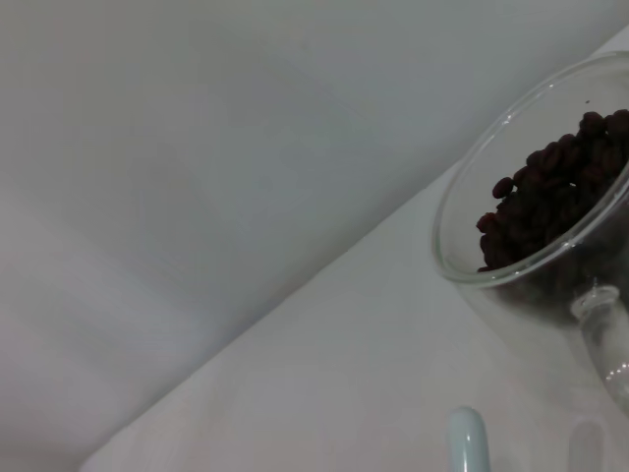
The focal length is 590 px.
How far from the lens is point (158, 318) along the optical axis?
1.976ft

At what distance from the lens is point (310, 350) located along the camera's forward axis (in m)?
0.442

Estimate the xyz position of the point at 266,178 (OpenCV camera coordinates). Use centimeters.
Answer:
(-4.3, -4.7, 47.4)

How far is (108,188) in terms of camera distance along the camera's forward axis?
49.4 cm

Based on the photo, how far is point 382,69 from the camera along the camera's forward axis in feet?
1.330

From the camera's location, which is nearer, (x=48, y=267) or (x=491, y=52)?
(x=491, y=52)

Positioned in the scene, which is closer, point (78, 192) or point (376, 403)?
point (376, 403)

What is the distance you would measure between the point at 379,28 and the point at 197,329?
14.24 inches

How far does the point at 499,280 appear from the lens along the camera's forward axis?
0.169m

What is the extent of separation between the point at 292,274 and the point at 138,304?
0.164 metres

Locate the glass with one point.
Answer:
(472,266)

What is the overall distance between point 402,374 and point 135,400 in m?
0.478

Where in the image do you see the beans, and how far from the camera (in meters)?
(555, 188), 0.206 meters

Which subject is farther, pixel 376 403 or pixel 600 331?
pixel 376 403

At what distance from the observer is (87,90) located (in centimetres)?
43.4

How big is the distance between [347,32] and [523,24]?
0.111 meters

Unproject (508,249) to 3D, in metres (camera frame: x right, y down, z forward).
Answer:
(0.063, 0.004, 0.202)

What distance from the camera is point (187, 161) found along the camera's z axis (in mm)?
470

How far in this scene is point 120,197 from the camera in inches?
19.66
